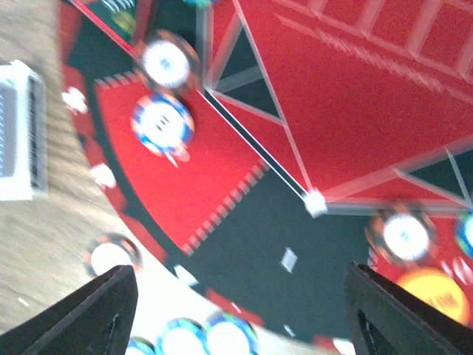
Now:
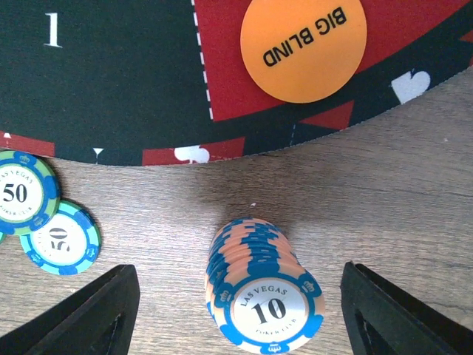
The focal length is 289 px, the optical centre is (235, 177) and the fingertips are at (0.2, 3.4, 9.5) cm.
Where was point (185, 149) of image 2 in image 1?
[340, 338]
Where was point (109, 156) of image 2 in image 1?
[291, 331]
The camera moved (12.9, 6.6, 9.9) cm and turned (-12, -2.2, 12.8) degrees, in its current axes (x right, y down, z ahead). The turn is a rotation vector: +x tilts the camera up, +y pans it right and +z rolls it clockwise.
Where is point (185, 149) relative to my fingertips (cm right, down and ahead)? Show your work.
Match in image 1: (340, 338)
Lens distortion: small
With the camera's turn undone = (340, 338) rotated by (12, 2.2, -12.8) degrees = (369, 243)
Shift in x = 369 - 185 = 184 px
Pixels from centre = 369 - 235 = 134 px
Depth = (focal length * move right - pixels from centre * move ahead) / shift = (289 * 12.9 - 134 * 9.9) / 184 = (3728.1 - 1326.6) / 184 = 2401.5 / 184 = 13.1 cm
Right of the camera = (x - centre x) * depth / focal length = (185 - 235) * 13.1 / 289 = -2.3 cm
Down from the camera = (y - centre y) * depth / focal length = (149 - 177) * 13.1 / 289 = -1.3 cm
Offset = (right, down, depth) - fingertips = (-2.3, -1.3, 13.1) - (0.2, 3.4, 9.5) = (-2.5, -4.7, 3.6) cm
Is that point where the fingertips would close? no
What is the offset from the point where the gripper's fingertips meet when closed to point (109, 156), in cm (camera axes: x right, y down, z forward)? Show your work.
Match in image 1: (291, 331)
Lens distortion: small
With the camera's turn undone = (291, 331) rotated by (12, 2.2, -12.8) degrees = (322, 246)
Shift in x = 322 - 109 = 213 px
Pixels from centre = 322 - 235 = 87 px
Depth = (focal length * move right - pixels from centre * move ahead) / shift = (289 * 12.9 - 87 * 9.9) / 213 = (3728.1 - 861.3) / 213 = 2866.8 / 213 = 13.5 cm
Right of the camera = (x - centre x) * depth / focal length = (109 - 235) * 13.5 / 289 = -5.9 cm
Down from the camera = (y - centre y) * depth / focal length = (156 - 177) * 13.5 / 289 = -1.0 cm
Offset = (right, down, depth) - fingertips = (-5.9, -1.0, 13.5) - (0.2, 3.4, 9.5) = (-6.1, -4.4, 4.0) cm
Is that point where the fingertips would close? no
